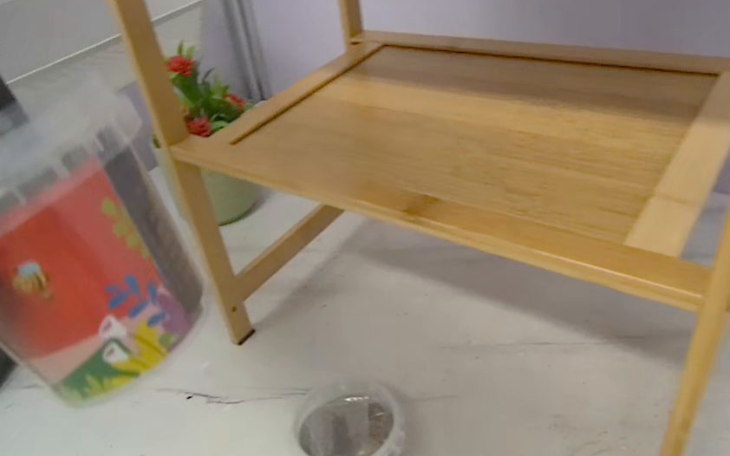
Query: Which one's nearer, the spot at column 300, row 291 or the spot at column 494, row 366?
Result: spot at column 494, row 366
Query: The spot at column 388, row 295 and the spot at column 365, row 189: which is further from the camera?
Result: spot at column 388, row 295
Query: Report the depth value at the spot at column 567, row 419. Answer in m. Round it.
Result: 0.40
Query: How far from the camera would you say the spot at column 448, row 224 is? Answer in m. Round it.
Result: 0.29
